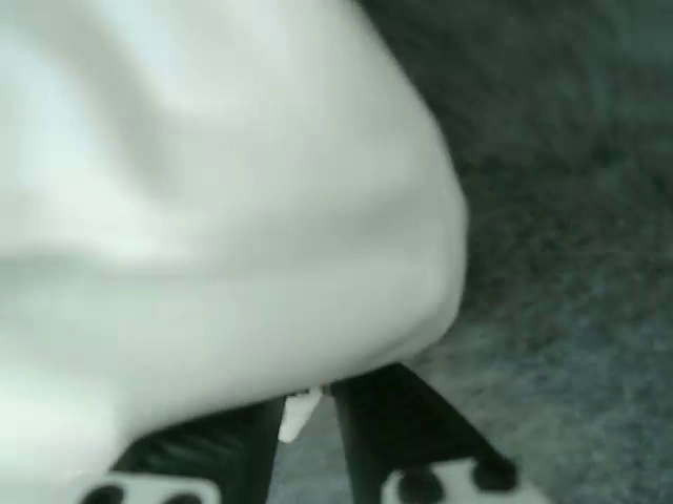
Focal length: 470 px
**Question:** From where this photo was taken, how far away is the spot at (504, 129) in centimeters? No need to be exact. Digits only.
**Answer:** 11

**Question:** Guess how far the spot at (624, 400) is from the lens. [centimeters] No need to be exact. Digits only.
**Answer:** 13

**Question:** Could you estimate how far the spot at (659, 396) is from the camera in centimeters? No need to be exact. Digits only.
**Answer:** 13

**Question:** distance from camera to the spot at (525, 236) in centimeters? No need to be exact. Digits only.
**Answer:** 12

**Question:** Tell me if the spot at (664, 266) is nearer to the camera than 20 centimetres.
**Answer:** Yep

**Question:** Depth of the spot at (597, 321) from the viewer in centimeters? No need to be exact. Digits only.
**Answer:** 13

